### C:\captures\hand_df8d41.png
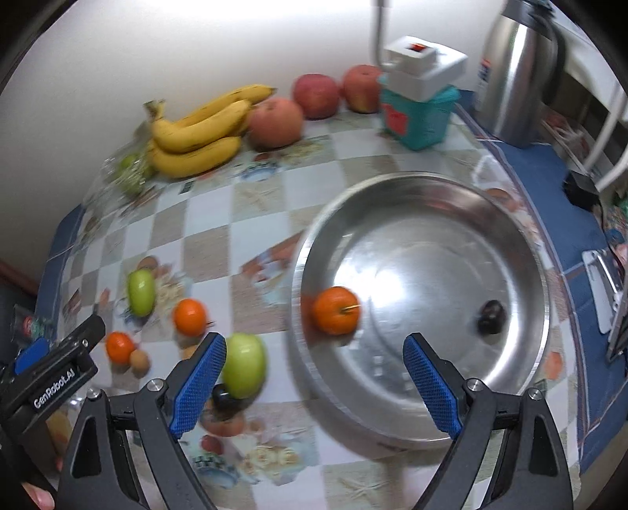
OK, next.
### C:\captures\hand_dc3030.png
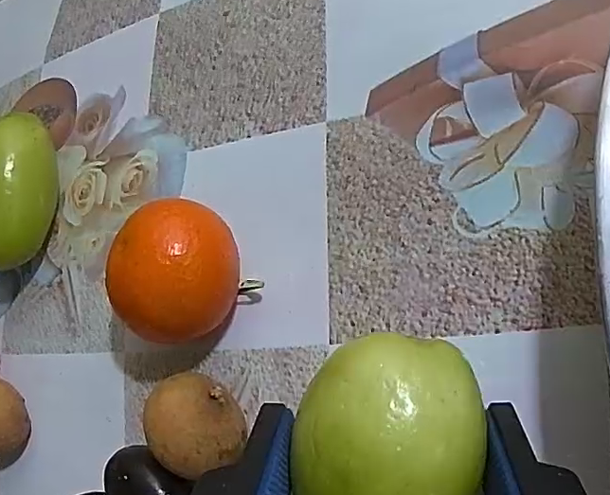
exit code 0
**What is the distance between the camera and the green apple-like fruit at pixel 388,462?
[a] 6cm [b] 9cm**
b

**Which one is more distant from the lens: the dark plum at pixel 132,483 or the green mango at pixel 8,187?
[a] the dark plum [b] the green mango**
b

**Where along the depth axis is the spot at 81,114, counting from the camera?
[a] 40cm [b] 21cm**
b

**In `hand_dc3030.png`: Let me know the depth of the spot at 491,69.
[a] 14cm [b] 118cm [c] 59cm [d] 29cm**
a

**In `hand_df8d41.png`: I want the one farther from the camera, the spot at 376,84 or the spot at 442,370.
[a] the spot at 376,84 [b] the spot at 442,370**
a

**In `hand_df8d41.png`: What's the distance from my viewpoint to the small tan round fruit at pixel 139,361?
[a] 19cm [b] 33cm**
a

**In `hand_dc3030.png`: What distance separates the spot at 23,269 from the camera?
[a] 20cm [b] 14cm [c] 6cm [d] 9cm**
a

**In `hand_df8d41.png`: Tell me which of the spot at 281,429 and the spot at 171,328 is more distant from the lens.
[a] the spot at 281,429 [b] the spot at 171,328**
b

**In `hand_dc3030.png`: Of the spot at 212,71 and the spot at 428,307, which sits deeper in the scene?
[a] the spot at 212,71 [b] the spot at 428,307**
a

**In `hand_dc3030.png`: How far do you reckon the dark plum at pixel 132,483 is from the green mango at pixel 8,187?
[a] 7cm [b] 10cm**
b

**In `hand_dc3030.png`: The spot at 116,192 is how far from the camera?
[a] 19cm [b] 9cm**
a

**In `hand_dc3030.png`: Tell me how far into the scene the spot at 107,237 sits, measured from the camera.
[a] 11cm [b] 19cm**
b

